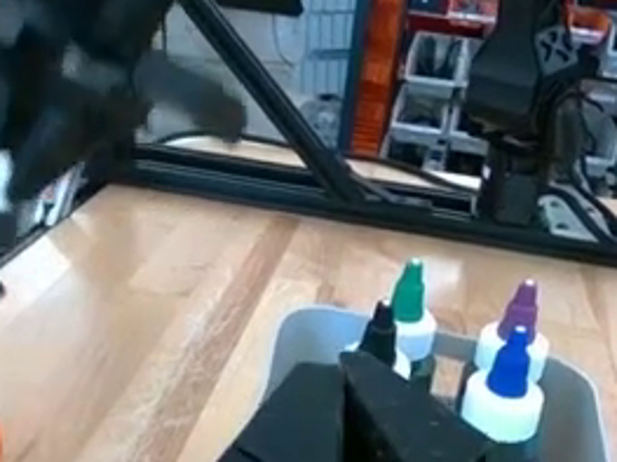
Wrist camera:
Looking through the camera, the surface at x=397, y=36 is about 2.401 m away.
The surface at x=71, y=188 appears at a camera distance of 0.625 m.
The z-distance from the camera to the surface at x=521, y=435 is 0.274 m.
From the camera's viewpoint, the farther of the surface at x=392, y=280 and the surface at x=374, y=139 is the surface at x=374, y=139.
